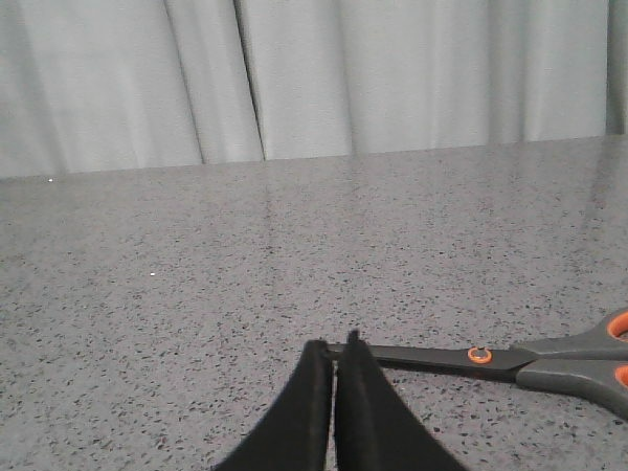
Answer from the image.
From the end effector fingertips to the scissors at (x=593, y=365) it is 0.158m.
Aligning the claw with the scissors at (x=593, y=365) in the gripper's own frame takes 0.113m right and 0.062m down.
